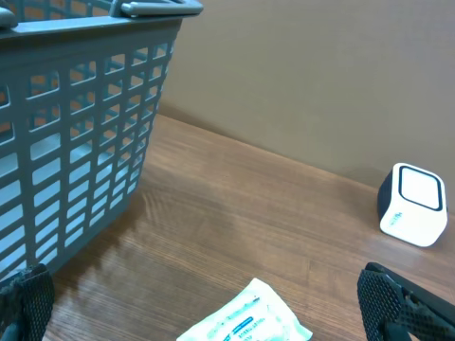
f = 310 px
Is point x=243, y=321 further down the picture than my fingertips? Yes.
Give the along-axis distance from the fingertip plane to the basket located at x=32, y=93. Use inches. The along-axis distance from the fingertips to the basket located at x=32, y=93 works out to 5.0 inches.
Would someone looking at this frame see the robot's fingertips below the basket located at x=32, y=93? Yes.
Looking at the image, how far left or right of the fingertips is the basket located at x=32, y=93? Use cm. To line the gripper up with the basket located at x=32, y=93, it needs to move 11.1 centimetres left.
